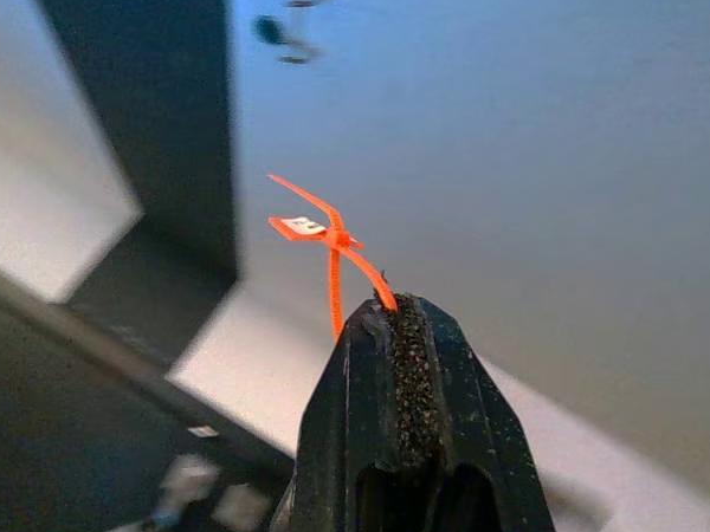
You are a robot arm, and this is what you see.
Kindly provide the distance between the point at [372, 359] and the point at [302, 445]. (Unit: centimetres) 1.8 centimetres
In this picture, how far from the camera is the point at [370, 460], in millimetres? 66 millimetres
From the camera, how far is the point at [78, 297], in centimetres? 93.2 centimetres
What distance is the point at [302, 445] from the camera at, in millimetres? 72 millimetres
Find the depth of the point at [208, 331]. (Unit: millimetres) 899 millimetres
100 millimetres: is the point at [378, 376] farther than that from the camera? no
